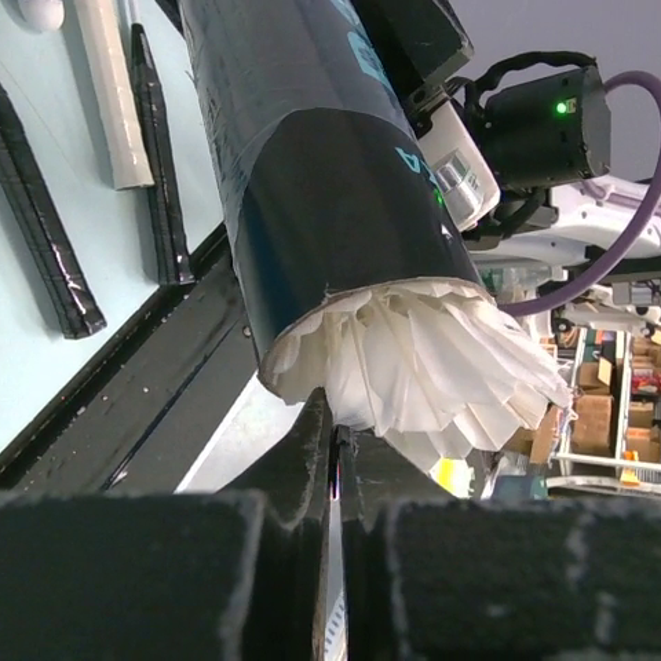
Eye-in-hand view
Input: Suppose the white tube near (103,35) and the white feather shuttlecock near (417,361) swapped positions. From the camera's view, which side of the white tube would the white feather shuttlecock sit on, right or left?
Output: left
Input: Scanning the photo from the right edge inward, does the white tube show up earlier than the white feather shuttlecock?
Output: no
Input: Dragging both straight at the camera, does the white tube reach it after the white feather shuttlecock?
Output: yes
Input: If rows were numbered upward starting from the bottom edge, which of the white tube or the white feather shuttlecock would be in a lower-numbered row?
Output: the white feather shuttlecock
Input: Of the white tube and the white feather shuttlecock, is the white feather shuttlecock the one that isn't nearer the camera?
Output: no
